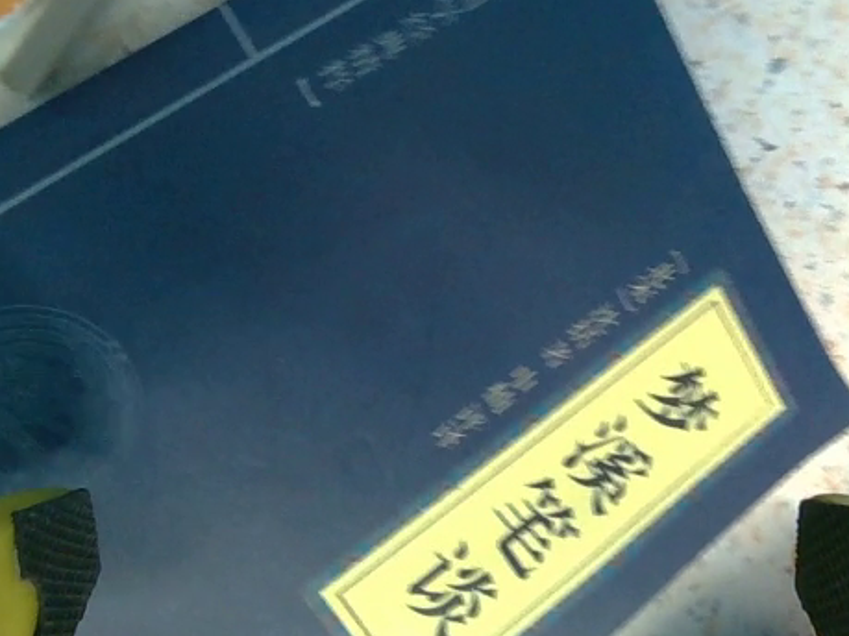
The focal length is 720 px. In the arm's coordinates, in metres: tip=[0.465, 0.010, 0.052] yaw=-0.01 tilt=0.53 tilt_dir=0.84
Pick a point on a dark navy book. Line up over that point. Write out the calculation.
Dark navy book: pixel (385, 293)
Spot straight below the gripper: (378, 457)
Gap right in the image: about 0.002 m
Gap up in the image: about 0.028 m
Image right, in the arm's axes = (cos(yaw), sin(yaw)) = (cos(-0.01), sin(-0.01)) = (1.000, -0.010)
Image up, in the arm's axes = (-sin(yaw), cos(yaw)) = (0.010, 1.000)
Move = gap right * image right + gap up * image up = 0.002 * (1.000, -0.010) + 0.028 * (0.010, 1.000) = (0.002, 0.028) m
Goal = tip + move = (0.465, 0.010) + (0.002, 0.028) = (0.467, 0.038) m
Length of the move = sqrt(0.002^2 + 0.028^2) = 0.028 m
Lined up already (within 0.02 m)? 0.028 >= 0.02, so no
